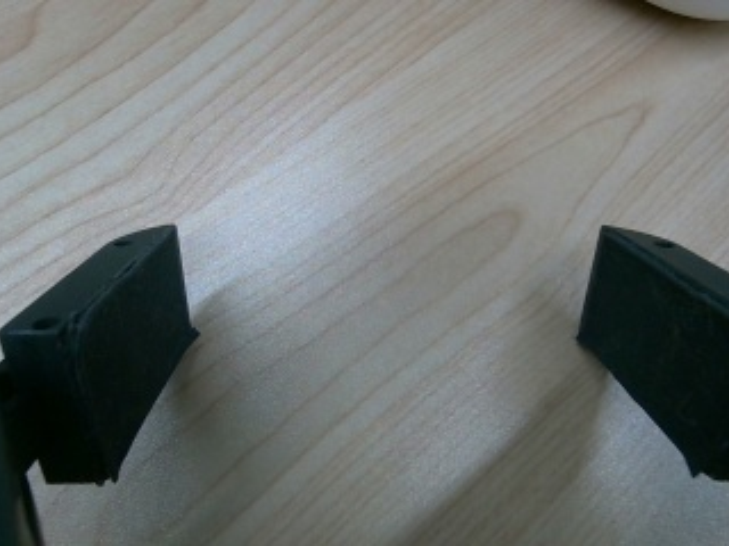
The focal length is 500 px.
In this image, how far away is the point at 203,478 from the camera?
92 millimetres

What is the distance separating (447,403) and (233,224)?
0.061 metres

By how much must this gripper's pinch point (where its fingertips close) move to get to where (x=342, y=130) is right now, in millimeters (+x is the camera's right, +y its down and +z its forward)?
(-8, -31, 16)

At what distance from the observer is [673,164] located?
0.123 meters

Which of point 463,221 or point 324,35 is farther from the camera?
point 324,35

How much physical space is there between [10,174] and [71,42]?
4.3 centimetres

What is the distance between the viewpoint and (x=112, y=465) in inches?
2.53

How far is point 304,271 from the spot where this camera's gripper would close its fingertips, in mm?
17

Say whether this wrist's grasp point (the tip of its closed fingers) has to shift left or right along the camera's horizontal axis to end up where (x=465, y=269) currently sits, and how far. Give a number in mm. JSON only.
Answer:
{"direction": "right", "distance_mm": 20}

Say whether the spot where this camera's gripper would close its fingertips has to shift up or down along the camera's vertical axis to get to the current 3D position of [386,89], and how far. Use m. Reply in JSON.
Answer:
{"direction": "up", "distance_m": 0.043}

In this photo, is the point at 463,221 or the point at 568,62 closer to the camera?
the point at 463,221

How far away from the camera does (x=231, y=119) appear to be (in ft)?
0.408

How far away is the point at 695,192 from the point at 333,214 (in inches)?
3.45

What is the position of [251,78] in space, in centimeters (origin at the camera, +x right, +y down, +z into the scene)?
(-3.0, -5.1, 13.0)

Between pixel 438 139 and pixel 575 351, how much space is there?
59mm

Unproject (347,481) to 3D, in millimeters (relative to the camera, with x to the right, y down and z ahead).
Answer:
(-3, 39, 93)

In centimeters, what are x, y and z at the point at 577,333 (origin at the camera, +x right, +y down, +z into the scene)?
(4.5, 1.3, 10.5)

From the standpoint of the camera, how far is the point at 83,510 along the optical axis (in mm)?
89

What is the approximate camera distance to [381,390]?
3.91 inches

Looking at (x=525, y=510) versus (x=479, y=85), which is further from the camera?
(x=479, y=85)

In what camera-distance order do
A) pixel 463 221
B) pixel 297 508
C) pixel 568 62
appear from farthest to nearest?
pixel 568 62, pixel 463 221, pixel 297 508

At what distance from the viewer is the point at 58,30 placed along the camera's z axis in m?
0.134

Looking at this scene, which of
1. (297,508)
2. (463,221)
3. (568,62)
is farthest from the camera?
(568,62)

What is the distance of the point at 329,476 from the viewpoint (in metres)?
0.093

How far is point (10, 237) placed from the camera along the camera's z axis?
11.0cm

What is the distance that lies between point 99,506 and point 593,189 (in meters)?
0.125

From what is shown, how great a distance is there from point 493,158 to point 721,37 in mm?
81
